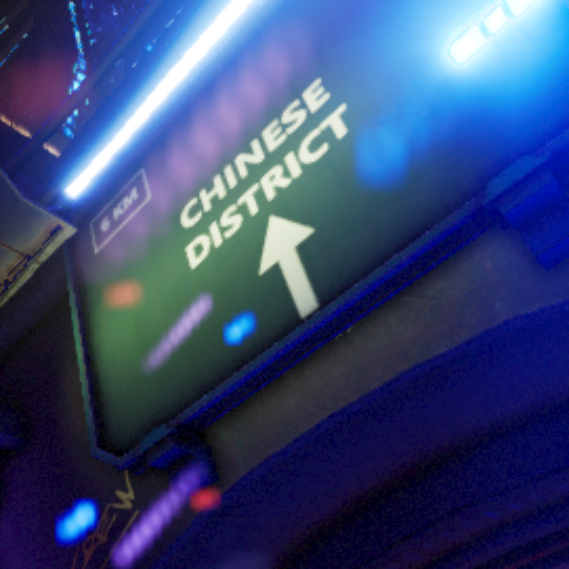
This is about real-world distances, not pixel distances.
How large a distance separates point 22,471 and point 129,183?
561cm

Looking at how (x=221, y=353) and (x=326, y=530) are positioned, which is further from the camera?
(x=326, y=530)

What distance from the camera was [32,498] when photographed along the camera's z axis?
11.1 meters

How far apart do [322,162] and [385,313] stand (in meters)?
2.16

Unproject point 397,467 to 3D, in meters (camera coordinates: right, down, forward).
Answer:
(1.56, 2.63, 9.59)

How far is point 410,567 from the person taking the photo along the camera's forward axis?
11145 millimetres

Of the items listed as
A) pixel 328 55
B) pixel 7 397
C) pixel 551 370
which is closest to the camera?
pixel 551 370

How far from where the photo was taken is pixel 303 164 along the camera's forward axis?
9.34 meters

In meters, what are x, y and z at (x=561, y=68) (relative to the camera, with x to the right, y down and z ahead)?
(2.58, -1.97, 7.59)

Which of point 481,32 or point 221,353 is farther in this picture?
point 221,353

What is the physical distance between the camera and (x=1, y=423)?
1163 cm

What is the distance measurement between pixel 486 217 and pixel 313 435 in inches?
121

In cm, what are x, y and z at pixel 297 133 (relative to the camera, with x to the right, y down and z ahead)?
(8, -192, 968)

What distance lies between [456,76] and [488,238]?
72.3 inches

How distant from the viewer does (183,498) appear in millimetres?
8926

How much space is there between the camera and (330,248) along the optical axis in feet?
27.6

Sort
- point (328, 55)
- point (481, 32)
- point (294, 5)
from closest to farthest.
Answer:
point (481, 32), point (328, 55), point (294, 5)

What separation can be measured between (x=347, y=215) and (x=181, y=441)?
3.48 meters

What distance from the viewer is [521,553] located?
1161 centimetres

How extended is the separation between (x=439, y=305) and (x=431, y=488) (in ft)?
10.5

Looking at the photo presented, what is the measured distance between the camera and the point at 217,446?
8980mm

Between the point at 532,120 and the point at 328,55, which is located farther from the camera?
the point at 328,55

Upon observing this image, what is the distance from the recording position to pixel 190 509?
28.8ft
